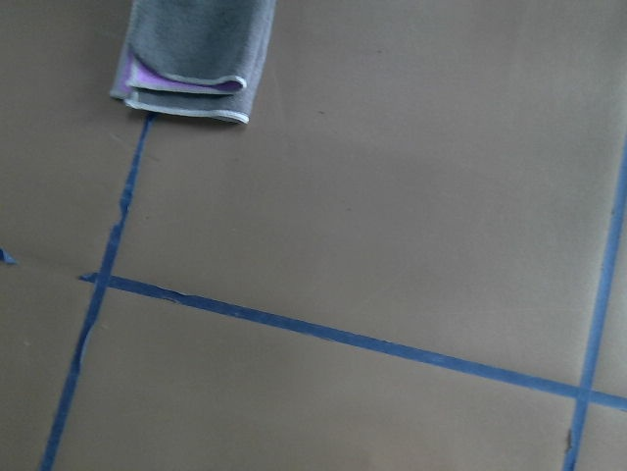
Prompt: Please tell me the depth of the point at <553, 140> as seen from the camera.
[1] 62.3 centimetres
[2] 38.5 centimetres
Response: 2

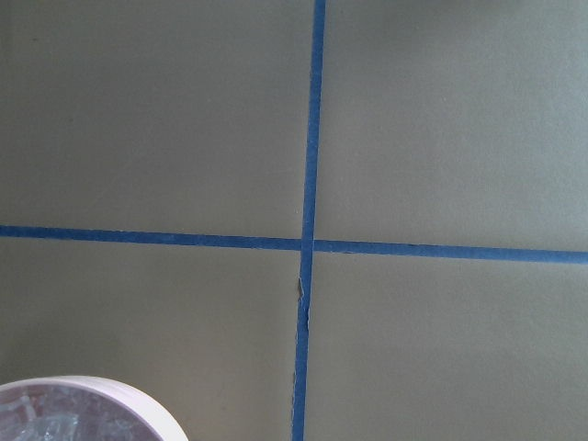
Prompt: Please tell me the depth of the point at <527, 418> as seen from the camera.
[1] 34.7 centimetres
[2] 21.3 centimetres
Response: 1

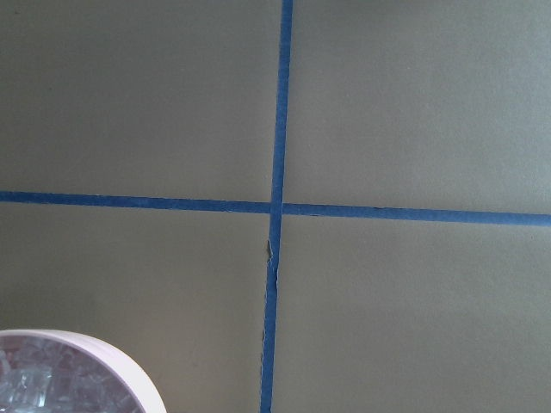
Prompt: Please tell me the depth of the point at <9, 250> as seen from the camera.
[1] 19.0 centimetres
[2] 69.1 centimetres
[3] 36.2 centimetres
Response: 3

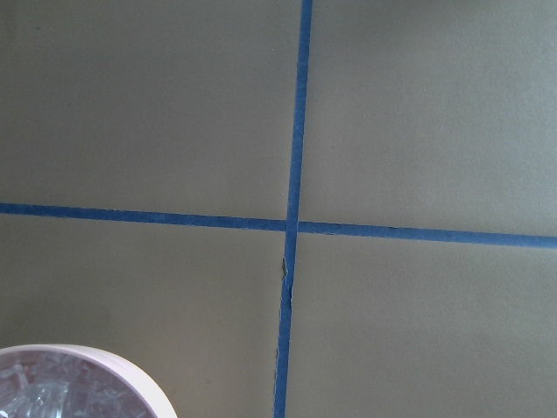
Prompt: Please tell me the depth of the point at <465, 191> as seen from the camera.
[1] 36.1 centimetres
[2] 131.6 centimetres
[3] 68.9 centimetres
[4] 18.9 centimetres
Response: 1

